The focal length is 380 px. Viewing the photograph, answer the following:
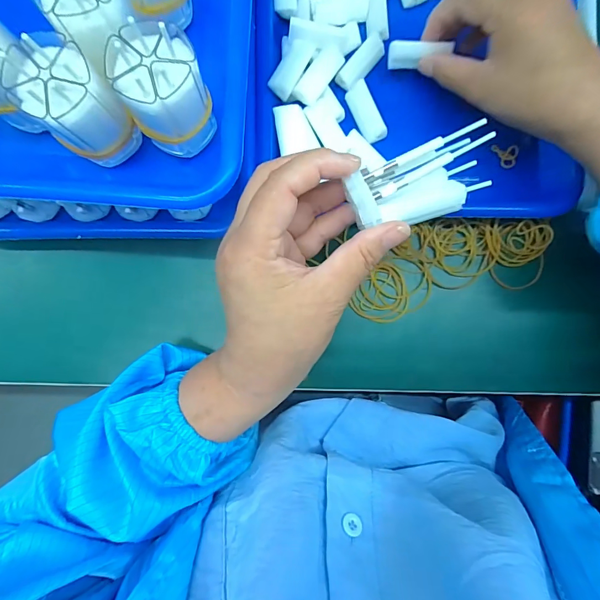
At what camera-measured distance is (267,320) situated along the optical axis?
0.619ft

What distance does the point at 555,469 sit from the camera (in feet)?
0.861

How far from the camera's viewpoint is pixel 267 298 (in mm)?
185

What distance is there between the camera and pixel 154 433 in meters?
0.223

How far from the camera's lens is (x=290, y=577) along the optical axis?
0.177 metres

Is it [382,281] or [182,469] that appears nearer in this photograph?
[182,469]

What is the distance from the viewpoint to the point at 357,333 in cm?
31.0

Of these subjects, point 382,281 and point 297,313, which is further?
point 382,281

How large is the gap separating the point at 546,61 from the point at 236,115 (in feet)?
0.663

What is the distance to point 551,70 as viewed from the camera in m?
0.229

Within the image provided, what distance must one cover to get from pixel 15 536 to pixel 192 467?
4.30 inches

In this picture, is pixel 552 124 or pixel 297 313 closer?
pixel 297 313

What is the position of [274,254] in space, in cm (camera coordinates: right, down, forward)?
(-1.2, -2.2, 18.3)

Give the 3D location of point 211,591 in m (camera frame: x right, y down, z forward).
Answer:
(-0.042, 0.139, 0.181)

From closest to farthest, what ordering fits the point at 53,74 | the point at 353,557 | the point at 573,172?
1. the point at 53,74
2. the point at 353,557
3. the point at 573,172

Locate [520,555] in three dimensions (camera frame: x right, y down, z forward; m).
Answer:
(0.107, 0.124, 0.184)

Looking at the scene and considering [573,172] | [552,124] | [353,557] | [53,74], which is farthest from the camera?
[573,172]

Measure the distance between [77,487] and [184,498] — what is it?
6.0 centimetres

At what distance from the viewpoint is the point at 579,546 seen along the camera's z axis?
19.9cm

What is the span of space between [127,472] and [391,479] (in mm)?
165

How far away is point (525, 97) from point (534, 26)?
1.48 inches

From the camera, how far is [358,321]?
308mm

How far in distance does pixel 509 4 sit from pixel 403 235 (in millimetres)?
166
